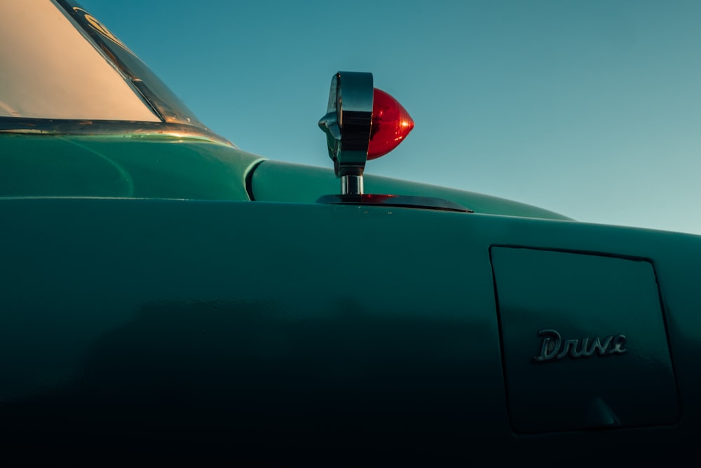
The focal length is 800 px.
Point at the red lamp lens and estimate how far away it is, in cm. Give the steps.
Pixel: (387, 124)
Edge pixels: (382, 155), (390, 96)
Apparent size = √((390 − 382)² + (155 − 96)²) = 60 px
Actual size ≈ 7.8 cm
Depth = focal length × actual size ÷ apparent size = 800 × 7.8 ÷ 60 = 104.0 cm
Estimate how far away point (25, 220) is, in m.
0.88
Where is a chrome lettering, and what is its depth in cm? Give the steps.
Pixel: (574, 349)
Edge pixels: (540, 347), (624, 346)
Apparent size = √((624 − 540)² + (347 − 346)²) = 84 px
Actual size ≈ 9.2 cm
Depth = focal length × actual size ÷ apparent size = 800 × 9.2 ÷ 84 = 87.6 cm
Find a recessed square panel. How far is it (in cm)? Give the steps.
Pixel: (582, 341)
Edge pixels: (510, 247), (646, 425)
Apparent size = √((646 − 510)² + (425 − 247)²) = 224 px
Actual size ≈ 24.8 cm
Depth = focal length × actual size ÷ apparent size = 800 × 24.8 ÷ 224 = 88.6 cm
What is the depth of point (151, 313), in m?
0.84
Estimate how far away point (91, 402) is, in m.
0.81
